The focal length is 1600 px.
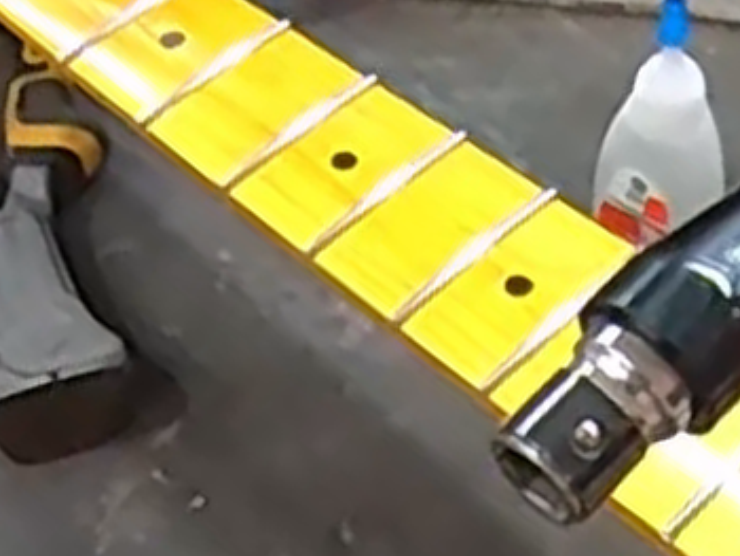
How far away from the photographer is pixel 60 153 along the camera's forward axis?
444 mm

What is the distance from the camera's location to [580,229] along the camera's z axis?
34.1 cm

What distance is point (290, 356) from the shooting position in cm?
42.3

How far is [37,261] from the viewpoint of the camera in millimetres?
418

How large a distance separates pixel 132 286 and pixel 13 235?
0.128 ft

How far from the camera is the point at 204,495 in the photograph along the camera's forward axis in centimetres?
40.1

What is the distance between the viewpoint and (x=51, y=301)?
0.41m

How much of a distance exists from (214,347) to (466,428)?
0.07 meters

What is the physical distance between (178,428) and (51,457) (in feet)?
0.11

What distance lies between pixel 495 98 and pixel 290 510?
14.7 cm

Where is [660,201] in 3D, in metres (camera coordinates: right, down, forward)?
(0.076, -0.020, 0.416)

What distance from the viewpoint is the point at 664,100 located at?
0.40 meters

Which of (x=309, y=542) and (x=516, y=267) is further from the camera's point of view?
(x=309, y=542)

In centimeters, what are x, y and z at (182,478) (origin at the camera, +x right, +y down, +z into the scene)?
(-4.7, 5.0, 40.4)

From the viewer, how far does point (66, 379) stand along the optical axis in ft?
1.27

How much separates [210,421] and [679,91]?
0.478 feet

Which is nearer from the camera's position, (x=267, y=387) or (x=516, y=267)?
(x=516, y=267)

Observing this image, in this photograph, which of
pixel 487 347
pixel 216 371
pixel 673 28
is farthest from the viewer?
pixel 216 371

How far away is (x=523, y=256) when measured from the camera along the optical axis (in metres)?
0.33

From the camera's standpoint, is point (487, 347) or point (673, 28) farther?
point (673, 28)

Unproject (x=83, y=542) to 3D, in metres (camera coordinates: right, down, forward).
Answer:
(-0.069, 0.064, 0.393)

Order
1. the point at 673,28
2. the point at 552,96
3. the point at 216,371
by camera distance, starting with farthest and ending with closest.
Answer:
1. the point at 552,96
2. the point at 216,371
3. the point at 673,28

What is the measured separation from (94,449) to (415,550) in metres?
0.09
